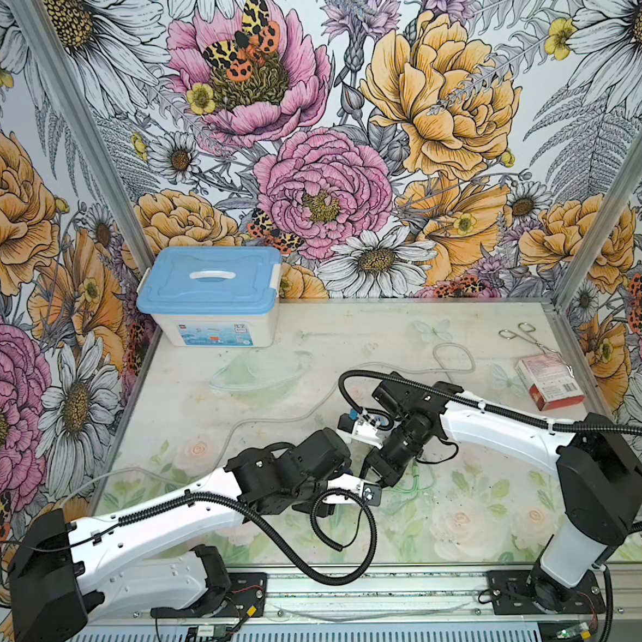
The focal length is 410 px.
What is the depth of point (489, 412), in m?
0.572
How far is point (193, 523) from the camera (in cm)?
48.0
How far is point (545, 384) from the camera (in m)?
1.002
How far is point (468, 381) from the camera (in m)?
1.063
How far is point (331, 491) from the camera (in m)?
0.651
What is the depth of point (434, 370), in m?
1.071
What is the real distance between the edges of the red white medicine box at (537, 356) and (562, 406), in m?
0.139
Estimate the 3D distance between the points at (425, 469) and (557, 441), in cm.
45.7
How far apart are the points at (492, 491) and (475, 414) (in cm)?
39.3
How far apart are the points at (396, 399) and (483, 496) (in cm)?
34.6
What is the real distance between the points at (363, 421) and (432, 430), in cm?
15.6
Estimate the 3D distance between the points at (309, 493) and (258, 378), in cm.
49.4
